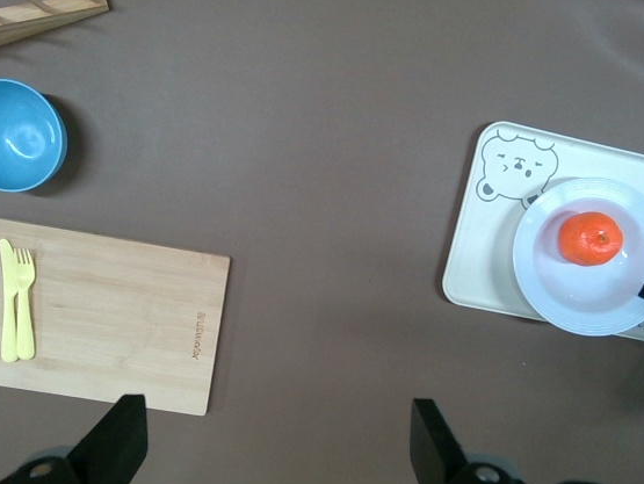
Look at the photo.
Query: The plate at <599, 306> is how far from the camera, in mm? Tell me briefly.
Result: About 685 mm.
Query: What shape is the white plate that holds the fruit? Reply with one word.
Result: Round
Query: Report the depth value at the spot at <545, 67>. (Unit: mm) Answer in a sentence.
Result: That's 638 mm.
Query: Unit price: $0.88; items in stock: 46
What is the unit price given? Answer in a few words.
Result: $0.88
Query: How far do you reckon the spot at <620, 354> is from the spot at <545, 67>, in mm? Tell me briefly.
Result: approx 449 mm
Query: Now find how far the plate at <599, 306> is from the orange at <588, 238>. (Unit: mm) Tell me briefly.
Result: 142 mm
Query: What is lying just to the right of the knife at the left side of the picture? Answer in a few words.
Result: a yellow fork
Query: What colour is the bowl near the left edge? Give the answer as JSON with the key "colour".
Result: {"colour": "blue"}
